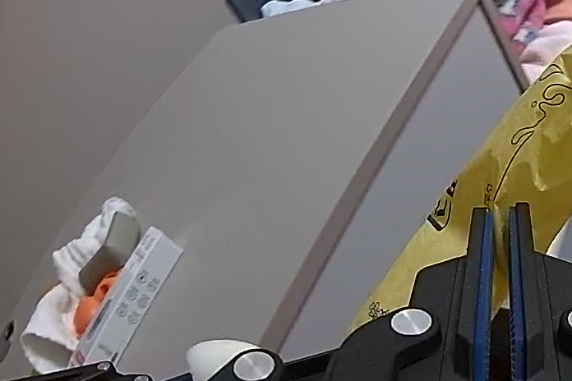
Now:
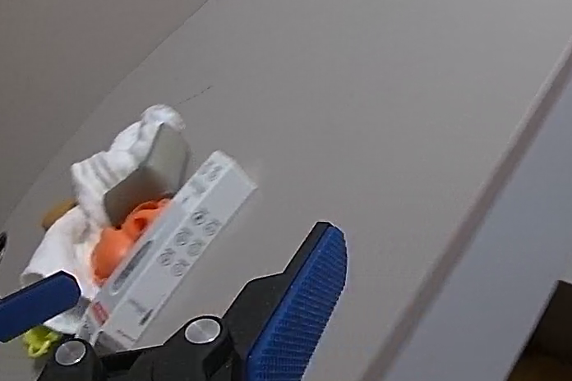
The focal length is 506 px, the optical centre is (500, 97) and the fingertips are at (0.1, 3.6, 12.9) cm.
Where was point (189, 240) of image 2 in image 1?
[137, 295]
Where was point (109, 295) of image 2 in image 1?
[85, 344]
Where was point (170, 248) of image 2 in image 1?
[124, 303]
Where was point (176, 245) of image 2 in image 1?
[128, 300]
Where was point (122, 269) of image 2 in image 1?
[92, 324]
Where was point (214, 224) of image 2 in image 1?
[155, 282]
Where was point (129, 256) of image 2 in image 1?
[97, 314]
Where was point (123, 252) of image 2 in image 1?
[93, 312]
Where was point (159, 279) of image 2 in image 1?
[119, 328]
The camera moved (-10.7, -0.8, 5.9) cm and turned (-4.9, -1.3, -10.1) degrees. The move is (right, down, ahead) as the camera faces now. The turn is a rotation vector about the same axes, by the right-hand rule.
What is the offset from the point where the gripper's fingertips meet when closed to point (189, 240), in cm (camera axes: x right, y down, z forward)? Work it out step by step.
In image 1: (137, 295)
Lens distortion: too large to triangulate
Depth ≈ 24.9 cm
Right of the camera ≈ -18.4 cm
Down from the camera ≈ 8.5 cm
Offset = (right, down, depth) - fingertips = (-18.4, 8.5, 24.9) - (0.1, 3.6, 12.9) = (-18.5, 4.9, 12.0) cm
Between the fingers? no
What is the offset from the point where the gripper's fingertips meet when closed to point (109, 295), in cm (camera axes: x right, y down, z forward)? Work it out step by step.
In image 1: (85, 344)
Lens distortion: too large to triangulate
Depth ≈ 21.3 cm
Right of the camera ≈ -23.0 cm
Down from the camera ≈ 11.6 cm
Offset = (right, down, depth) - fingertips = (-23.0, 11.6, 21.3) - (0.1, 3.6, 12.9) = (-23.1, 8.0, 8.4) cm
Between the fingers? no
